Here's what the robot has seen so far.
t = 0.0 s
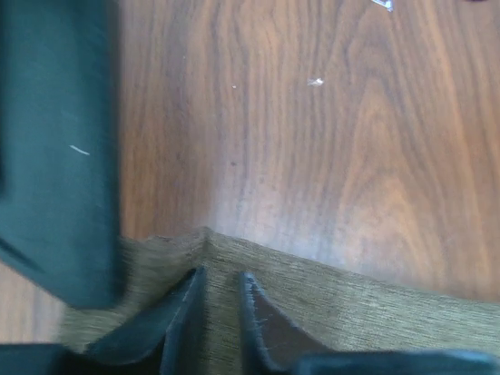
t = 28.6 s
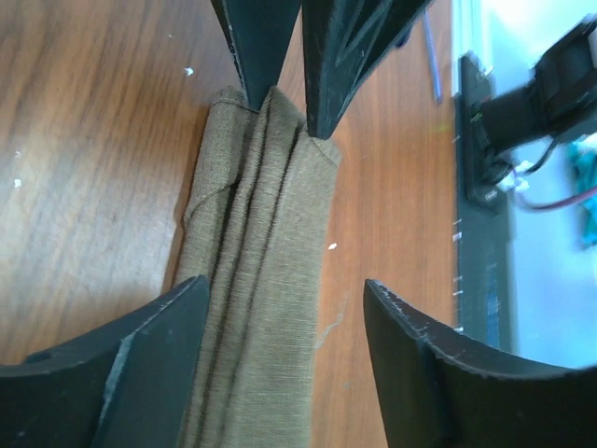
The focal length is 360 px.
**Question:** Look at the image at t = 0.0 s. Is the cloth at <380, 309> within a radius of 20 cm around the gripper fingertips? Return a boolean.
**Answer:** True

